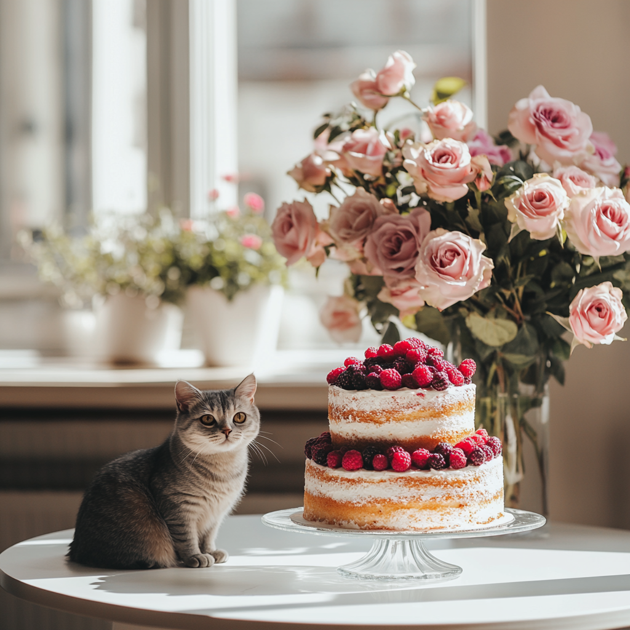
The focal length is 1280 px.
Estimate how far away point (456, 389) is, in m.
1.425
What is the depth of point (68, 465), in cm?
221.9
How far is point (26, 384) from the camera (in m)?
2.150
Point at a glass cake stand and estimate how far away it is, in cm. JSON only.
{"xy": [400, 546], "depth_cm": 148.5}
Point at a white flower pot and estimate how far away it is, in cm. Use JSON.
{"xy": [237, 323], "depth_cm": 228.2}
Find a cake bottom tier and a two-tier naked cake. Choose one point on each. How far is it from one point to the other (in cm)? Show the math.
Cake bottom tier: pixel (405, 496), depth ~ 137.6 cm
Two-tier naked cake: pixel (403, 446), depth ~ 141.3 cm
Difference in the image plane ~ 5.0 cm
Depth difference = 141.3 - 137.6 = 3.7 cm
Straight-line distance = sqrt(difference in the image plane**2 + depth difference**2) = sqrt(5.0**2 + 3.7**2) = 6.2 cm
